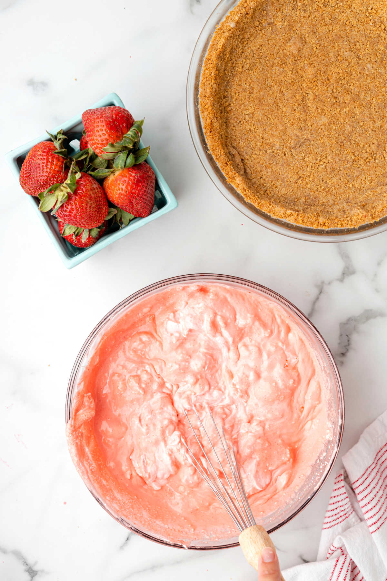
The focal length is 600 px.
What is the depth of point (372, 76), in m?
0.534
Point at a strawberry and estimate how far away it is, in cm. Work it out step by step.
Position in the image: (76, 200)
Endpoints: (39, 194), (108, 208)
Span in pixels = √((108 - 39)² + (208 - 194)²) = 70 px
Actual span ≈ 6.2 cm
Distance from the camera = focal length × actual span / span in pixels = 600 × 6.2 / 70 = 53.1 cm
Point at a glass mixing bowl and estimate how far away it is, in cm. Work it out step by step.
Position in the image: (321, 355)
Endpoints: (126, 300), (321, 483)
Span in pixels = √((321 - 126)² + (483 - 300)²) = 267 px
Actual span ≈ 25.7 cm
Distance from the camera = focal length × actual span / span in pixels = 600 × 25.7 / 267 = 57.8 cm
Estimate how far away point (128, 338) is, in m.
0.599
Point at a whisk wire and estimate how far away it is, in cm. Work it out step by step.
Position in the image: (241, 504)
Endpoints: (193, 408), (248, 527)
Span in pixels = √((248 - 193)² + (527 - 408)²) = 131 px
Actual span ≈ 12.8 cm
Distance from the camera = focal length × actual span / span in pixels = 600 × 12.8 / 131 = 58.6 cm
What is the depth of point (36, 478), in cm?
63.0
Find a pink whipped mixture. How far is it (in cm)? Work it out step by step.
Position in the image: (199, 374)
Endpoints: (85, 479), (306, 339)
Span in pixels = √((306 - 85)² + (479 - 339)²) = 262 px
Actual span ≈ 25.9 cm
Distance from the camera = focal length × actual span / span in pixels = 600 × 25.9 / 262 = 59.3 cm
